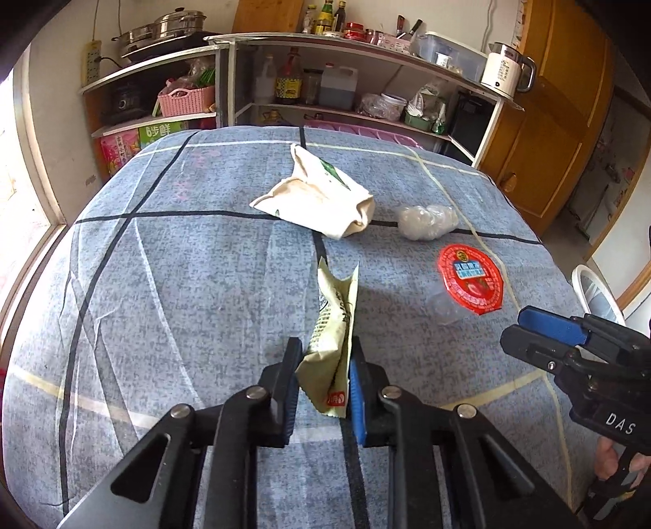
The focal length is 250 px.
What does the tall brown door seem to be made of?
It seems to be made of wood.
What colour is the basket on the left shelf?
Pink
What margin of depth does the spot at pixel column 408, row 321 have over the crumpled green snack wrapper @ column 336, row 322, in centimeters? Answer in JSON.
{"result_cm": 2.8}
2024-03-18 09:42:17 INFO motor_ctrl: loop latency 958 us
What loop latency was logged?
958 us
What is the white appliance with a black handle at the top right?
Kettle
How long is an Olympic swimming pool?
50 metres
